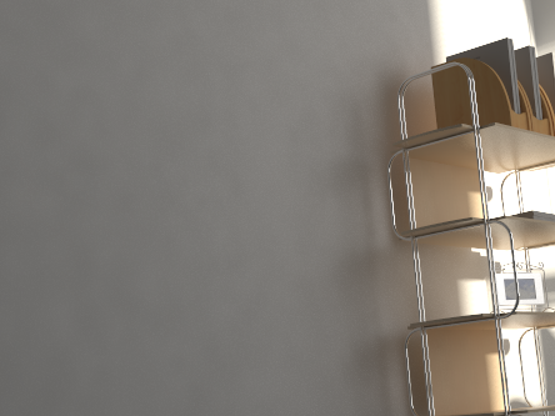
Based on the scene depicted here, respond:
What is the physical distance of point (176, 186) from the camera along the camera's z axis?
8.58 feet

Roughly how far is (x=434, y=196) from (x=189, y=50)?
36.5 inches

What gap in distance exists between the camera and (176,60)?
269 cm

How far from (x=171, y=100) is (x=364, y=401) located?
0.96 m

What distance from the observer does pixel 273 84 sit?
293cm

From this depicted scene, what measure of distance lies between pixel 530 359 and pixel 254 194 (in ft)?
4.26

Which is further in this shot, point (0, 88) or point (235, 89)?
point (235, 89)

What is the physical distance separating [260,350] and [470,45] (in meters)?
1.48

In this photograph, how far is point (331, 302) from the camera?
2937 mm

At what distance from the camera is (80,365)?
2326 mm

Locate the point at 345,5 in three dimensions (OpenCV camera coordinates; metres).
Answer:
(0.20, -0.59, 3.22)

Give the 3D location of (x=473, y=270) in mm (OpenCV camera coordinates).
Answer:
(611, 195, 3449)

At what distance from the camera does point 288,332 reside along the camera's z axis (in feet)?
9.17

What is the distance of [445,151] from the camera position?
3159mm

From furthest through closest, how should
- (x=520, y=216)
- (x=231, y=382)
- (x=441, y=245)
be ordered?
1. (x=441, y=245)
2. (x=520, y=216)
3. (x=231, y=382)

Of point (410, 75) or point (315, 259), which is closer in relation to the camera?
point (315, 259)

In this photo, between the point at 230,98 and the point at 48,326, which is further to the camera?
the point at 230,98

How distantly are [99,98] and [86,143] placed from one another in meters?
0.12

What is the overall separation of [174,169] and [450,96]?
3.16 feet

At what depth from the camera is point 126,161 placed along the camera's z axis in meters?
2.52

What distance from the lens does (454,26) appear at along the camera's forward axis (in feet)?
11.9

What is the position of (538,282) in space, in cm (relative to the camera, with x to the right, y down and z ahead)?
(74, 21, 314)

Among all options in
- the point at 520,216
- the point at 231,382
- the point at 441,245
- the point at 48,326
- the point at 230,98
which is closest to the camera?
the point at 48,326
